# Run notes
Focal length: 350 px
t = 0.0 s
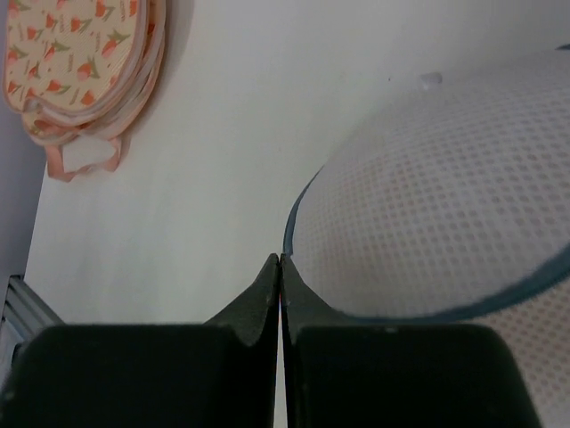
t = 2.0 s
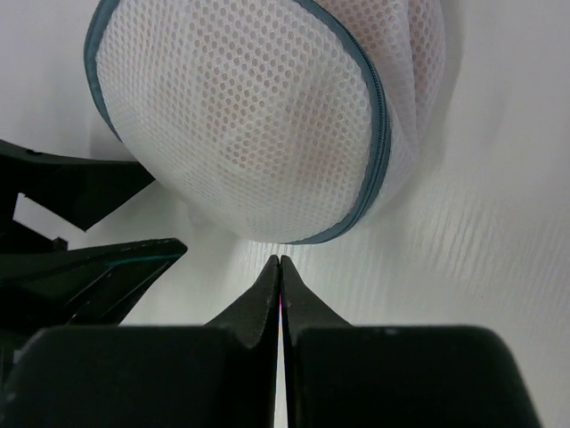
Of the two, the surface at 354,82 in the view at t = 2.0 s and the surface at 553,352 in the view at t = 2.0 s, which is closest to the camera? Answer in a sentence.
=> Between the surface at 354,82 in the view at t = 2.0 s and the surface at 553,352 in the view at t = 2.0 s, the one more in the foreground is the surface at 354,82 in the view at t = 2.0 s.
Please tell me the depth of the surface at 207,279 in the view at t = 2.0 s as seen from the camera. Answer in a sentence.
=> The depth of the surface at 207,279 in the view at t = 2.0 s is 26.3 cm.
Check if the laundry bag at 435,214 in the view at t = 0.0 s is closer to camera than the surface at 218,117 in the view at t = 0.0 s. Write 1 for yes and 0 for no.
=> 1
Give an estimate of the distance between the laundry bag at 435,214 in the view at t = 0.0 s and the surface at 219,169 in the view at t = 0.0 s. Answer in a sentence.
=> distance from the laundry bag at 435,214 in the view at t = 0.0 s to the surface at 219,169 in the view at t = 0.0 s is roughly 23.1 cm
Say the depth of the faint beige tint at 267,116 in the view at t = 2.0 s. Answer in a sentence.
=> The distance between the lens and the faint beige tint at 267,116 in the view at t = 2.0 s is 15.4 cm.
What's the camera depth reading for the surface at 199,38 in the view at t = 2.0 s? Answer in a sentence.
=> The range from the camera to the surface at 199,38 in the view at t = 2.0 s is 14.8 cm.
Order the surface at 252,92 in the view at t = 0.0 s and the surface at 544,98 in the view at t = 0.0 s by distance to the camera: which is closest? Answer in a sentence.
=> From the camera's viewpoint, the closer of the surface at 252,92 in the view at t = 0.0 s and the surface at 544,98 in the view at t = 0.0 s is the surface at 544,98 in the view at t = 0.0 s.
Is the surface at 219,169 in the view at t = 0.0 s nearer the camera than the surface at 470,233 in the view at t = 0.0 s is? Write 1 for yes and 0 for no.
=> 0
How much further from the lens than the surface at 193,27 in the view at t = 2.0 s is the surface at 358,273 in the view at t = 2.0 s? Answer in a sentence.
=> Subtracting the depth of the surface at 193,27 in the view at t = 2.0 s from that of the surface at 358,273 in the view at t = 2.0 s gives 7.7 cm.
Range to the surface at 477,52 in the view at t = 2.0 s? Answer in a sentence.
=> The distance from the camera to the surface at 477,52 in the view at t = 2.0 s is 18.9 cm.
